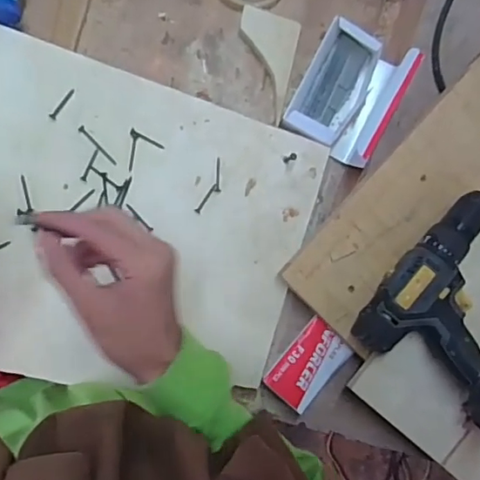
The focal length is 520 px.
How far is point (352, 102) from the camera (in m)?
0.543
